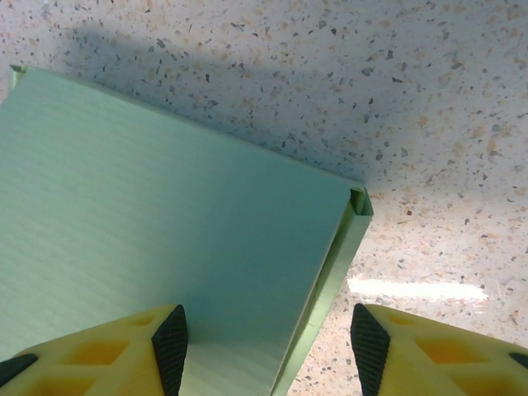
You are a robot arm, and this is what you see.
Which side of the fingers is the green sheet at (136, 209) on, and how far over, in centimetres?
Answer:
4.7 cm to the left.
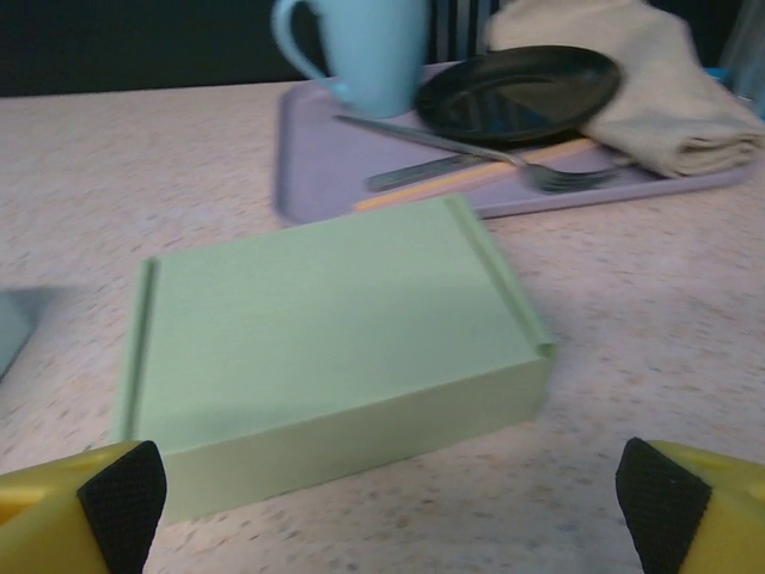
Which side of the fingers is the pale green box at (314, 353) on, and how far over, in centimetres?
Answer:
2.6 cm to the left.
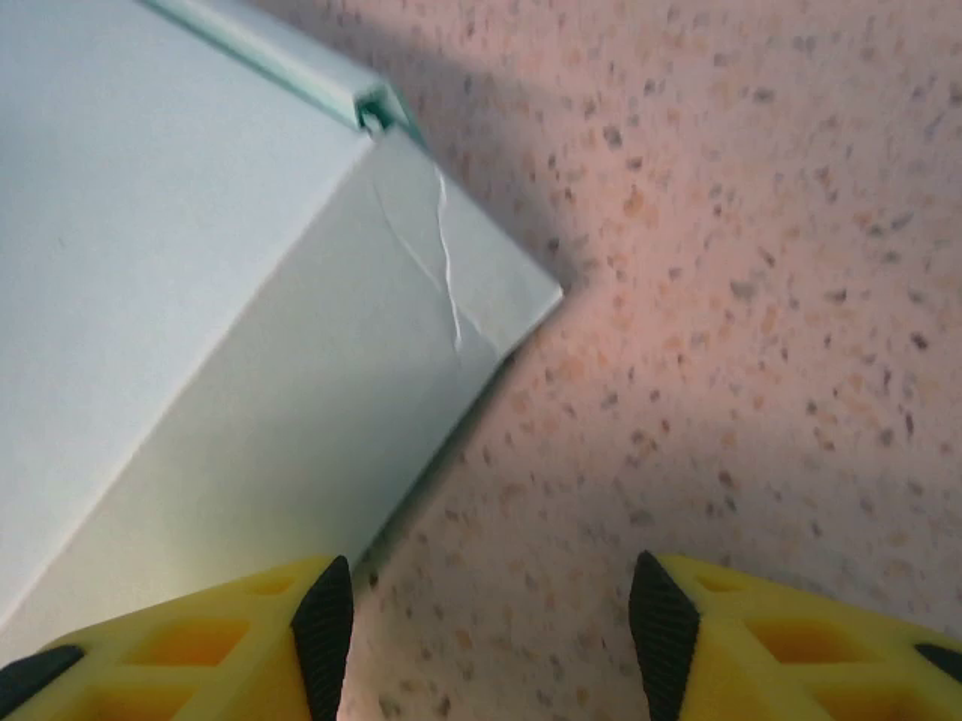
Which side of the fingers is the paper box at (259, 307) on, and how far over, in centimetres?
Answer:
3.2 cm to the left.
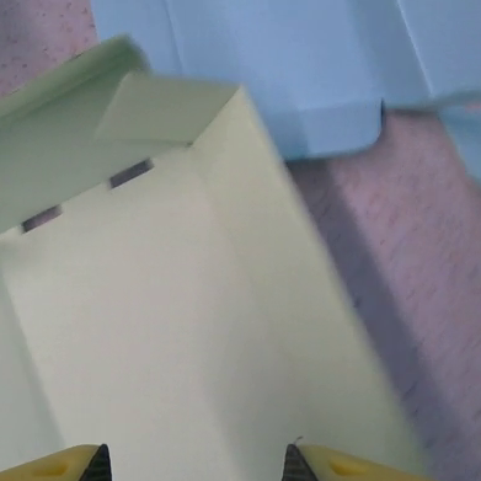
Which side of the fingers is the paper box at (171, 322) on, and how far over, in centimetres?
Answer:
1.1 cm to the left.
